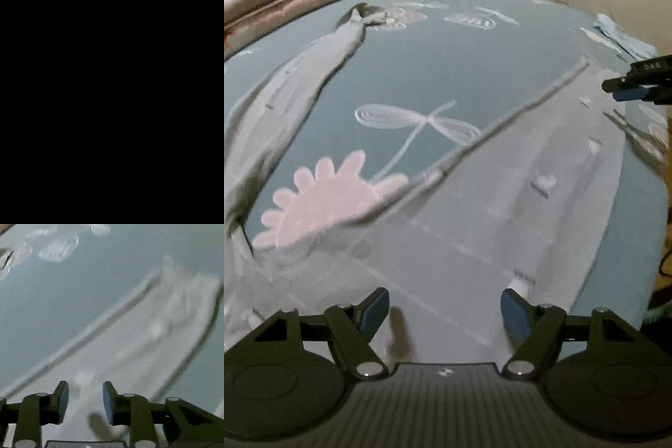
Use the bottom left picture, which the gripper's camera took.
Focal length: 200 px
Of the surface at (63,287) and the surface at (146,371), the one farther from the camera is the surface at (63,287).
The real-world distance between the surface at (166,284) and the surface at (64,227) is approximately 35.1 cm.
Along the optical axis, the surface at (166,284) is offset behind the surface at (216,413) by 9.9 cm.
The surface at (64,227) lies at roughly 46.4 cm from the camera.
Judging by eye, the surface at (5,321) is 32.0 cm from the camera.
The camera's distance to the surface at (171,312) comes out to 23.4 cm.
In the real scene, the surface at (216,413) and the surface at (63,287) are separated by 28.0 cm, point to point.
